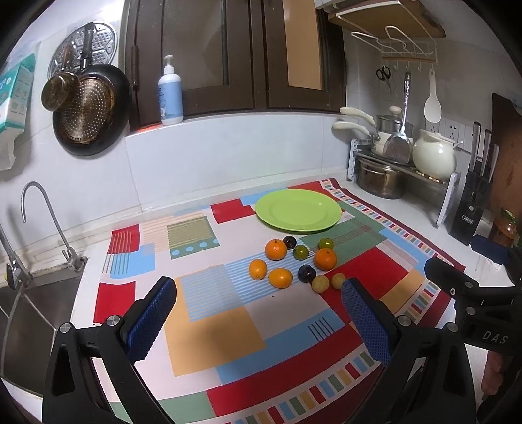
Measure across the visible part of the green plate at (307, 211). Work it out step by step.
Physical size ~ 21.8 cm
Edge pixels: (255, 207), (341, 212)
Size in pixels = sqrt((341 - 255)**2 + (212 - 207)**2) = 86 px
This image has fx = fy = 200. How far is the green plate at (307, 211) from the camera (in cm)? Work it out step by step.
Depth = focal length * physical size / size in pixels = 200 * 21.8 / 86 = 50.7 cm
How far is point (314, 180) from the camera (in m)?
0.648
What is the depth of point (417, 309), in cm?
22.9
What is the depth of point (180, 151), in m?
0.451
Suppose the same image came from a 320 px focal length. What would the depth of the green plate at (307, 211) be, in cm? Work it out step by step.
Depth = focal length * physical size / size in pixels = 320 * 21.8 / 86 = 81.1 cm
